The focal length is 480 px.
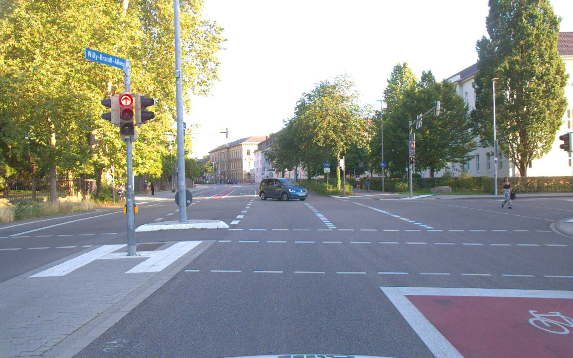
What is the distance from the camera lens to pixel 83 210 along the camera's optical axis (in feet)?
92.1

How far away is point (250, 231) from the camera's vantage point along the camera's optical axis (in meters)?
14.2

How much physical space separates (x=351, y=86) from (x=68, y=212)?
1032 inches

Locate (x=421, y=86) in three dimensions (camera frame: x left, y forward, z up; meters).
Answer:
(-13.06, 48.18, 8.59)

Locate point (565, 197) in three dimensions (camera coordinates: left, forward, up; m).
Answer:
(-17.63, 30.96, -1.31)

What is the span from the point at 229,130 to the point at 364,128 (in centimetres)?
1198

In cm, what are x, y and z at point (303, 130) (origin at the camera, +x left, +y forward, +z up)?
(-108, 4339, 395)

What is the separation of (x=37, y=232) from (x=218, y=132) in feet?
85.2

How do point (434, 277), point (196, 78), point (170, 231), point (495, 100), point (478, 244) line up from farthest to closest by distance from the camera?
1. point (495, 100)
2. point (196, 78)
3. point (170, 231)
4. point (478, 244)
5. point (434, 277)

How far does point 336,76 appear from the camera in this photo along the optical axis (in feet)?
144

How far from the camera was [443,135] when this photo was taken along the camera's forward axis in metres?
44.0

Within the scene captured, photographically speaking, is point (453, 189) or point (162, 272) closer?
point (162, 272)

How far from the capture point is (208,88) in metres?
41.8

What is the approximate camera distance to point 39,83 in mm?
25768

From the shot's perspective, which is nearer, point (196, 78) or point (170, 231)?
point (170, 231)

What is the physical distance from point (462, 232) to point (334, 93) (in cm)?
3058

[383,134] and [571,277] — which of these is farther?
[383,134]

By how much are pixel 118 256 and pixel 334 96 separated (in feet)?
115

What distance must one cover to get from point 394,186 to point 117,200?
2444cm

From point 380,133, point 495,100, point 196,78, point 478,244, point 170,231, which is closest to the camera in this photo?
point 478,244

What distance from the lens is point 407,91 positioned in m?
47.6

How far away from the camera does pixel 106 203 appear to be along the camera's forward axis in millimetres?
35886

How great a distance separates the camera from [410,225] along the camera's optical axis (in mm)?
16380
